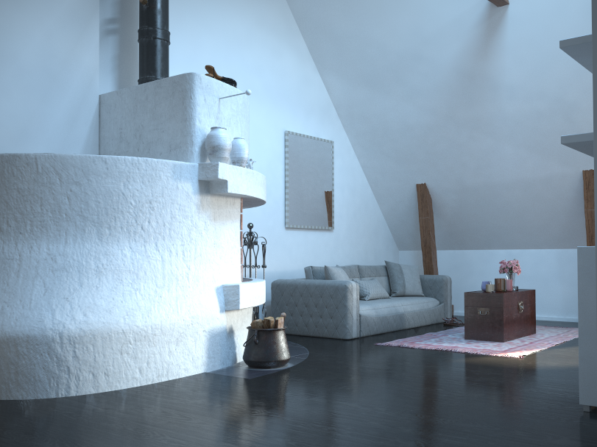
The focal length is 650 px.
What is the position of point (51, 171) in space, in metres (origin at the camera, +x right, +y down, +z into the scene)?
(-1.69, -0.35, 4.56)

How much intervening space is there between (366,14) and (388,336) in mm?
3753

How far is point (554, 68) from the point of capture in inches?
275

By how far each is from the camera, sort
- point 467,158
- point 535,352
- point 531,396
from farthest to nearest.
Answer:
1. point 467,158
2. point 535,352
3. point 531,396

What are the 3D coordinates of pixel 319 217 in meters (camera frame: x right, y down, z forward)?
(0.27, -0.07, 8.46)

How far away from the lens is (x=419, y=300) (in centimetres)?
806

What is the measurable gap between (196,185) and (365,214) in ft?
15.2

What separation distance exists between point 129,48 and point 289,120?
7.75 ft

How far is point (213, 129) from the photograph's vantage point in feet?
16.7

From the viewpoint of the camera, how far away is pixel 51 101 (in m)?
5.49

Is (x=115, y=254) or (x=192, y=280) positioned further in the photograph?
(x=192, y=280)

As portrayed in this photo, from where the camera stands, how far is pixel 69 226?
4560 millimetres

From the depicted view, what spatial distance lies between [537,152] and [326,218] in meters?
2.74

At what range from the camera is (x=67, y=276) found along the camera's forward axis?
14.4ft

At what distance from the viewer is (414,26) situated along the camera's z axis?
24.6 ft

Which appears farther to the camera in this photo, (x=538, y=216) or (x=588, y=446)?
(x=538, y=216)

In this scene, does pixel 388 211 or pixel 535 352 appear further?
pixel 388 211

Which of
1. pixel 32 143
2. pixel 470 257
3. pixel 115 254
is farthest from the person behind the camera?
pixel 470 257

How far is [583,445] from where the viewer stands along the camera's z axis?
2922 mm

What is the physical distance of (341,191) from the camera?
892 cm

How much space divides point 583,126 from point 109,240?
17.6 ft

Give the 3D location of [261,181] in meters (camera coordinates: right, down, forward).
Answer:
(-0.32, -0.37, 5.70)

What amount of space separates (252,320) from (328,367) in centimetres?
108
